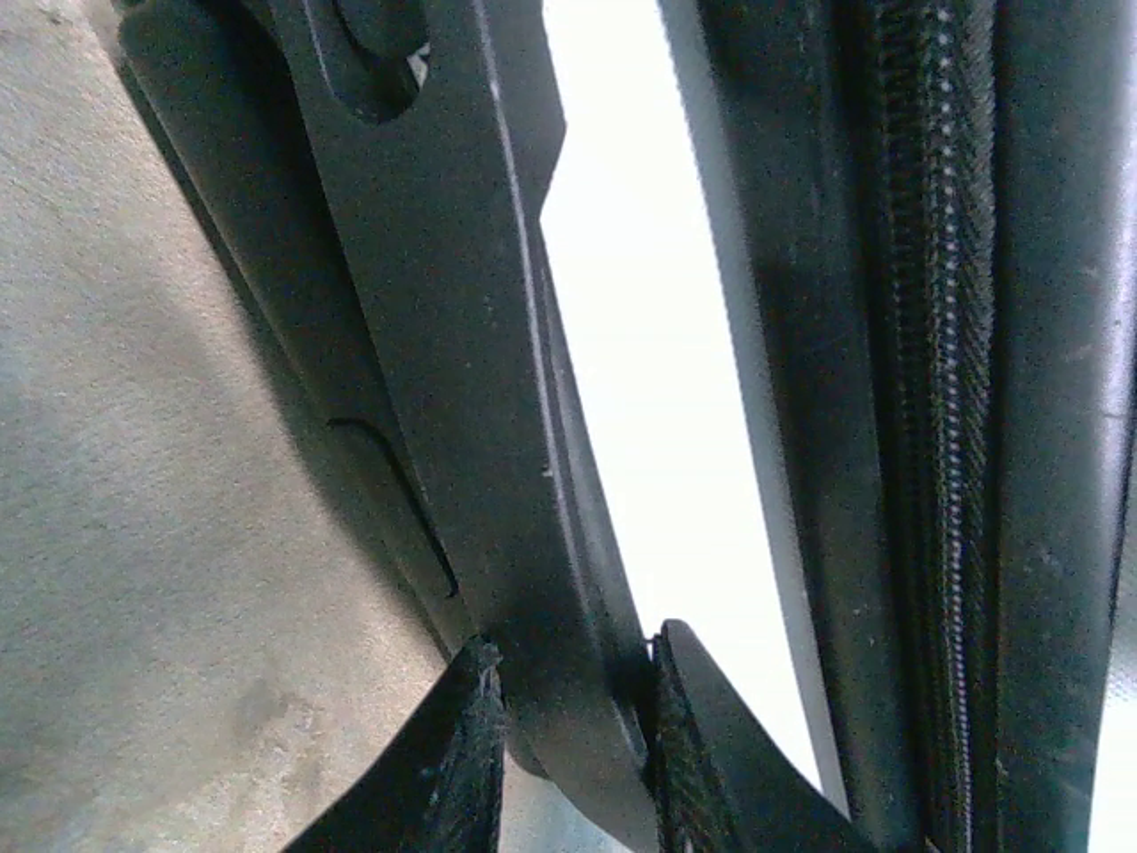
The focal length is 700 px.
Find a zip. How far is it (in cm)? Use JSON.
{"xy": [933, 75], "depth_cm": 7.7}
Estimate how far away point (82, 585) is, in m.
0.09
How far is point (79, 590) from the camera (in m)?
0.09
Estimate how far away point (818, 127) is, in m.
0.09
